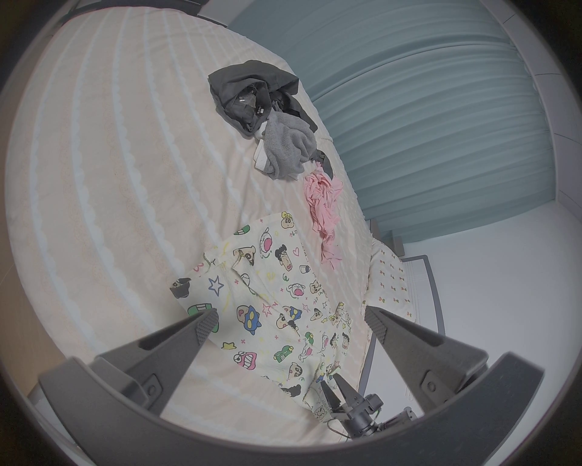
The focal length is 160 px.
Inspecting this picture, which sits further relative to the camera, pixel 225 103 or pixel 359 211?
pixel 359 211

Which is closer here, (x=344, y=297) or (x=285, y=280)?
(x=285, y=280)

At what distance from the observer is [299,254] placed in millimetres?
403

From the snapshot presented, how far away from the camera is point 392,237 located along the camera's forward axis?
4.744 ft

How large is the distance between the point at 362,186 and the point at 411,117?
77.4 cm

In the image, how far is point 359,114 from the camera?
1.081 metres

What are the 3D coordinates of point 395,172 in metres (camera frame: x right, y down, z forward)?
(0.950, -0.550, 1.203)

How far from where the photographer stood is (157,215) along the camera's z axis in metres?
0.180

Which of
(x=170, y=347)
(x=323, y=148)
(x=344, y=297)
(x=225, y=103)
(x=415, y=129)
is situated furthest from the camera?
(x=415, y=129)

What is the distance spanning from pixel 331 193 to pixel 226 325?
498mm

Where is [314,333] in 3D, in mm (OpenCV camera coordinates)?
(68, 279, 387)

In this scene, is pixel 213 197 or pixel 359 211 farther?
pixel 359 211

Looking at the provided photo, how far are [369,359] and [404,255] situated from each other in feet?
3.325

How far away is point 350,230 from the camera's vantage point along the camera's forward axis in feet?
2.609

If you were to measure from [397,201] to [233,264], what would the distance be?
1.618m

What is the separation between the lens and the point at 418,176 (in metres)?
1.113

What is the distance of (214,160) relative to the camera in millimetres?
269

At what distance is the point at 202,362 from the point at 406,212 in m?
1.789

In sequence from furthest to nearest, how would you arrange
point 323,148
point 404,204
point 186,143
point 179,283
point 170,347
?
point 404,204, point 323,148, point 186,143, point 179,283, point 170,347

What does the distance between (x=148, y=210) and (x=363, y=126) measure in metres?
1.550

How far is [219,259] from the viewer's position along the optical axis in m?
0.237

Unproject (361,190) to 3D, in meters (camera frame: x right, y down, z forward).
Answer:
(0.705, -0.424, 1.441)

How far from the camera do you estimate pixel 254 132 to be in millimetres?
350
